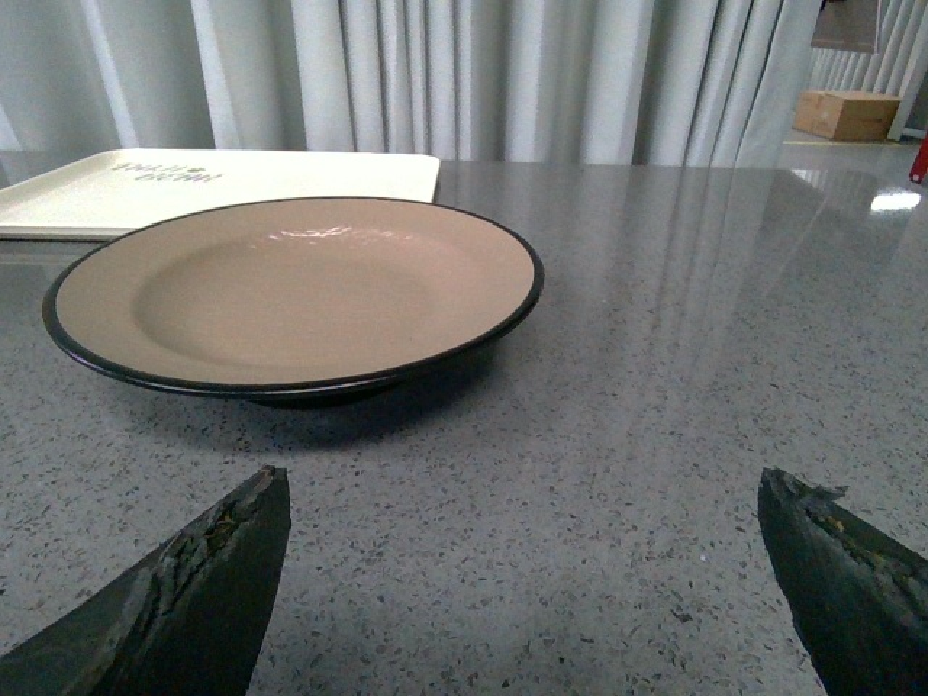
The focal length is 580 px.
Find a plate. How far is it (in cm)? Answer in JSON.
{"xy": [292, 297], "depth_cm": 31.7}
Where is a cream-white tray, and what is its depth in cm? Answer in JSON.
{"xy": [118, 192], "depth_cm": 56.5}
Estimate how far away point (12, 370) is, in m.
0.29
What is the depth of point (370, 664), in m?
0.16
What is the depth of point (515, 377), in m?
0.29
